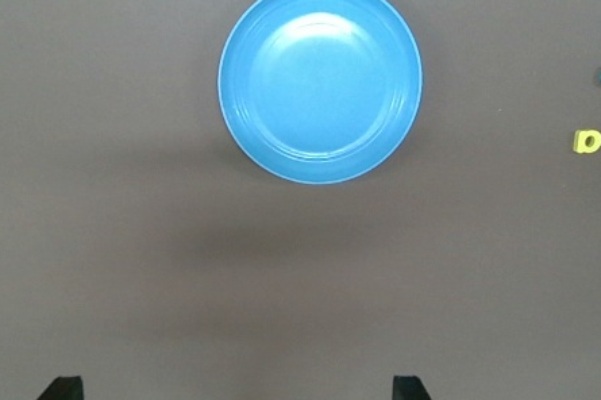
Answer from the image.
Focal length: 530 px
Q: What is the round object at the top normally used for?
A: Serving or holding food
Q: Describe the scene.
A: A shiny blue plate lies on a plain grey-brown surface, with its top edge cut off by the frame. A small yellow letter-shaped piece sits at the right edge, with part of a dark object above it. Two dark gripper tips show at the bottom.
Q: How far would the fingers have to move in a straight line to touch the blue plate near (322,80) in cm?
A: ~40.2 centimetres.
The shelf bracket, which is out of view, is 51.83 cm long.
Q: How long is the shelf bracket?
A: 51.83 cm
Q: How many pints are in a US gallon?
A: 8 pints
